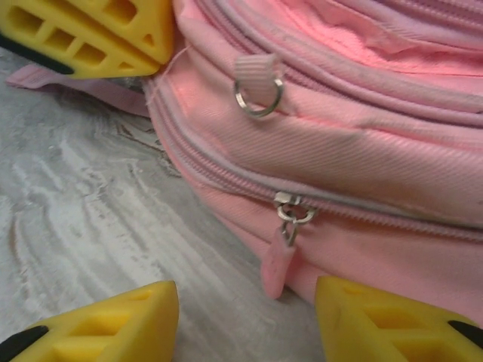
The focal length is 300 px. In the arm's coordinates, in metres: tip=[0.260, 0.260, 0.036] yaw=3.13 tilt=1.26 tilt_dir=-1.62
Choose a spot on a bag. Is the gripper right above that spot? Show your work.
Bag: pixel (321, 121)
Going straight down, the gripper lands at: (240, 319)
Error right in the image ≈ 0.011 m
Error up in the image ≈ 0.012 m
Image right, in the arm's axes = (cos(yaw), sin(yaw)) = (cos(3.13), sin(3.13)) = (-1.000, 0.012)
Image up, in the arm's axes = (-sin(yaw), cos(yaw)) = (-0.012, -1.000)
Move = error right × image right + error up × image up = 0.011 × (-1.000, 0.012) + 0.012 × (-0.012, -1.000) = (-0.011, -0.012) m
New position = tip + move = (0.260, 0.260) + (-0.011, -0.012) = (0.249, 0.248) m
Length of the move = √((-0.011)² + (-0.012)²) = 0.016 m
Lined up (within 0.02 m)? 0.016 < 0.02, so yes
